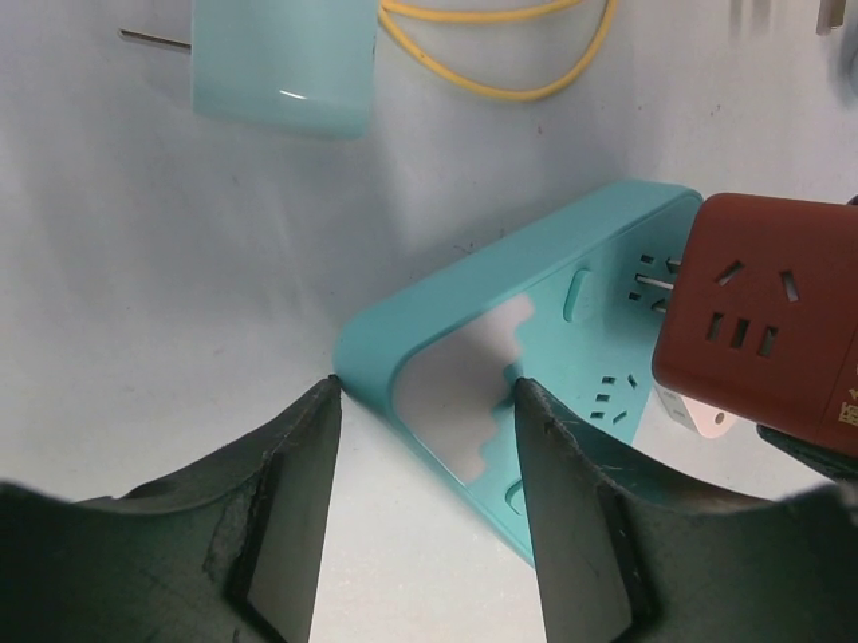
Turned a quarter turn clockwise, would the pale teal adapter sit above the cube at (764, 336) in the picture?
yes
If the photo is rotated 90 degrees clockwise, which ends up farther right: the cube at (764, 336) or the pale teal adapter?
the pale teal adapter
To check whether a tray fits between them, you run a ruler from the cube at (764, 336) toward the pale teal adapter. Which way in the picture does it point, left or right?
left
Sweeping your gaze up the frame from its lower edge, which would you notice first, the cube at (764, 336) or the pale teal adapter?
the cube
